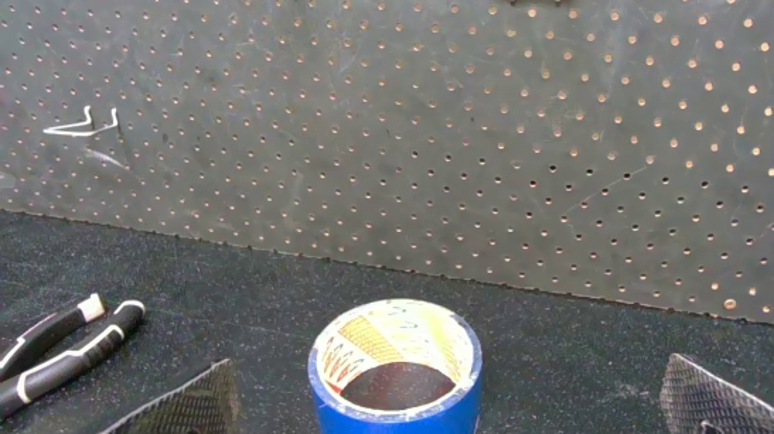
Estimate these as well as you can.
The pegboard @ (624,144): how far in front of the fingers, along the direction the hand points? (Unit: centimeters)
23.0 centimeters
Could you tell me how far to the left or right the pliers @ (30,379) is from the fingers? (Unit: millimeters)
Left 250 millimeters
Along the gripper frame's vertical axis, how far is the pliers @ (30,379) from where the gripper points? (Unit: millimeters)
Down 136 millimeters
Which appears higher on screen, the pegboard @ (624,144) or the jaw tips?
The pegboard @ (624,144)
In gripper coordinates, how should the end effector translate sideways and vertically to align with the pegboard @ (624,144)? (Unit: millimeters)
Right 114 millimeters, down 29 millimeters
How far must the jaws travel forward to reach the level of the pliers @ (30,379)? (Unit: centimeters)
11.7 centimeters
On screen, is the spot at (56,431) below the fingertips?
Yes
